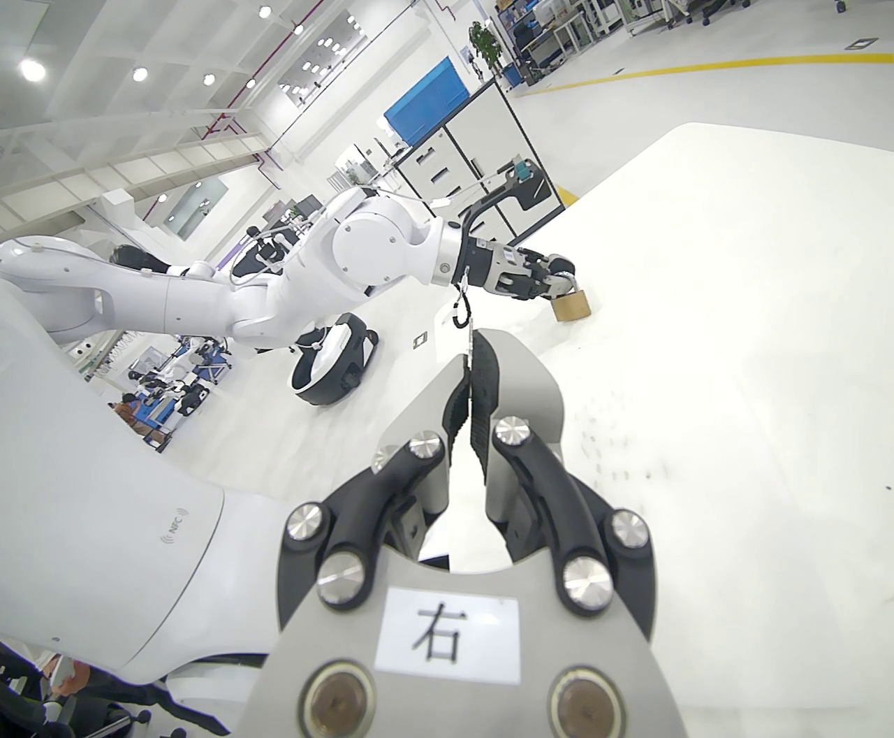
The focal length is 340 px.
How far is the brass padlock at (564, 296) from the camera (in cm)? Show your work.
Physical size ≈ 4.1 cm
Edge pixels: (551, 301), (583, 291)
Size in the image = sqrt((583 - 551)^2 + (301 - 291)^2) = 34 px
Depth = focal length * physical size / size in the image = 340 * 4.1 / 34 = 41.0 cm
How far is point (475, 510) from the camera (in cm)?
35.6
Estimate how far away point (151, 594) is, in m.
0.285
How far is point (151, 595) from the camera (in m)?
0.285
